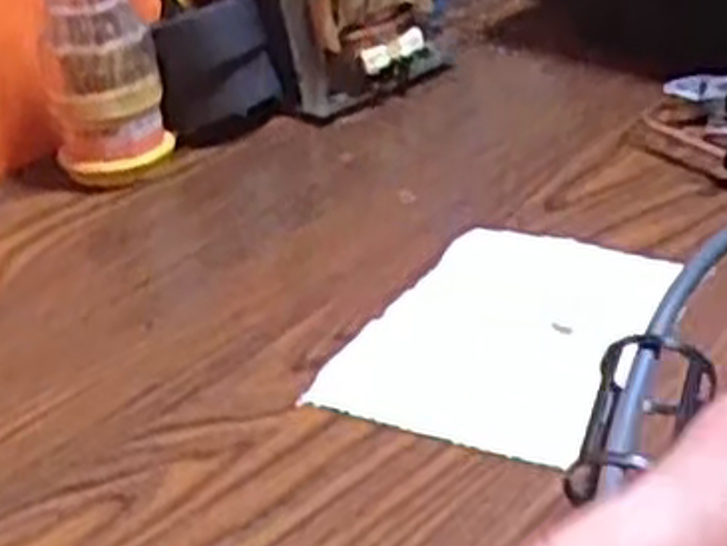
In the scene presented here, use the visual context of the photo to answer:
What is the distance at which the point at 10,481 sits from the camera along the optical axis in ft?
1.522

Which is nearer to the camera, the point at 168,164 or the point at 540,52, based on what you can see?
the point at 168,164

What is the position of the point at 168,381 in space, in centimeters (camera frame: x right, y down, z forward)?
(-6.9, 3.9, 50.1)

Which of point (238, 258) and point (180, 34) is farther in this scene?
point (180, 34)

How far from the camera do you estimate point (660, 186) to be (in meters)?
0.567

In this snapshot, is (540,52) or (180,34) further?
(540,52)

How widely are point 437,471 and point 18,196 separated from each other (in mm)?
293

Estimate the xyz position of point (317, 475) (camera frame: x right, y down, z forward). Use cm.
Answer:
(-1.4, 6.4, 43.9)

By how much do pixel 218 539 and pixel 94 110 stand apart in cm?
26.5

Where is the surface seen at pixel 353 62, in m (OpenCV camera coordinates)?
(-0.004, -0.105, 0.679)

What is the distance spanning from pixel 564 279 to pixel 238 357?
0.125 metres

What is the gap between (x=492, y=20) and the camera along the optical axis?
76.6cm

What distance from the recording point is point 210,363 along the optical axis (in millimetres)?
507

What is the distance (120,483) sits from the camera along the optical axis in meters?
0.455

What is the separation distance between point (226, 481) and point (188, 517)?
1.8 cm

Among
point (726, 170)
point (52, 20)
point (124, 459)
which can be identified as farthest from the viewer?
point (52, 20)

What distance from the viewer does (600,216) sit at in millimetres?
551

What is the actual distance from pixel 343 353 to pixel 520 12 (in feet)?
1.121

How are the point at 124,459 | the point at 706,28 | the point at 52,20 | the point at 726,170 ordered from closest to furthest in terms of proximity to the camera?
the point at 124,459, the point at 726,170, the point at 52,20, the point at 706,28

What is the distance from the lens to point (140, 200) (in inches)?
24.85

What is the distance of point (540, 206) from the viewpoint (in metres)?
0.569

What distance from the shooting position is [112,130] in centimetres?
62.9

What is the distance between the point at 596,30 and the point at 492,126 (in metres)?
0.141
